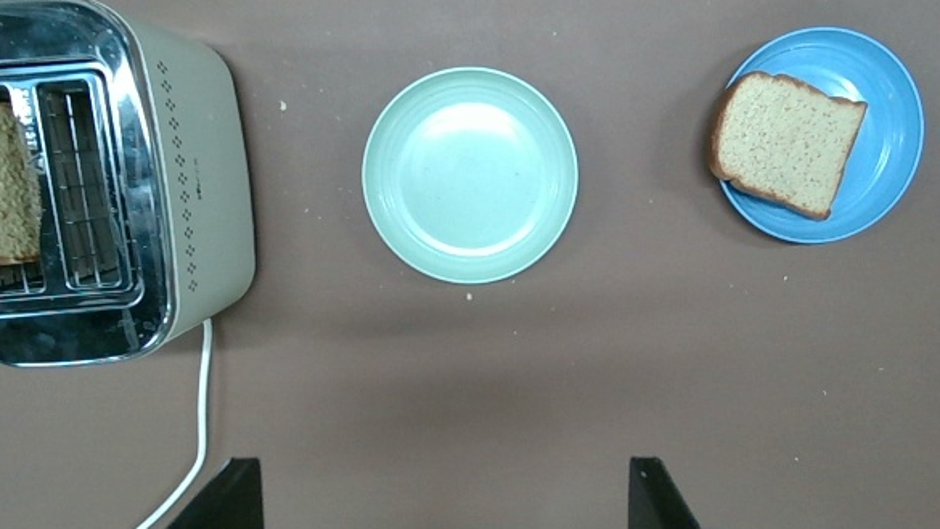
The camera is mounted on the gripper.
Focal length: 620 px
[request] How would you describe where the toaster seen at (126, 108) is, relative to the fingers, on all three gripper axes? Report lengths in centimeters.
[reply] 22.8 cm left, 12.4 cm up, 25.4 cm forward
